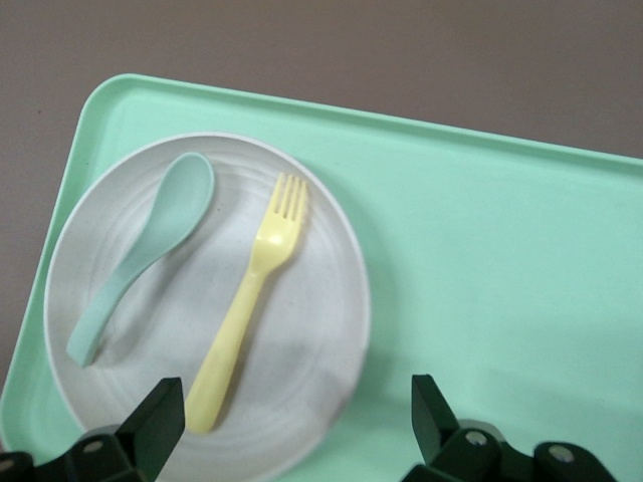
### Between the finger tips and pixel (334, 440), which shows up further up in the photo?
the finger tips

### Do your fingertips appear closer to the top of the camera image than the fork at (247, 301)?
no

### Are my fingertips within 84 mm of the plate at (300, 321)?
yes

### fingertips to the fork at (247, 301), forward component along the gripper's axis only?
0.059 m

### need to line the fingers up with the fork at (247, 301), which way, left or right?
left

